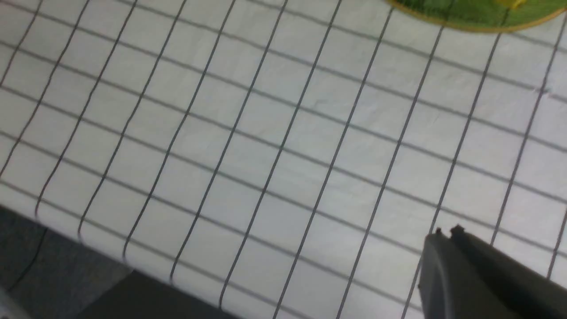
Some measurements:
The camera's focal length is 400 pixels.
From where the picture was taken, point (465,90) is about 35.1 centimetres away.
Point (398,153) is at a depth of 34.7 centimetres.
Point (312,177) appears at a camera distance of 34.9 centimetres.
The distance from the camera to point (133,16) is 39.3 centimetres.
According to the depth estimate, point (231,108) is 36.7 centimetres from the camera.
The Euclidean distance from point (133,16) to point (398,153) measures 28.4 centimetres.
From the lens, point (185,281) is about 34.4 centimetres away.
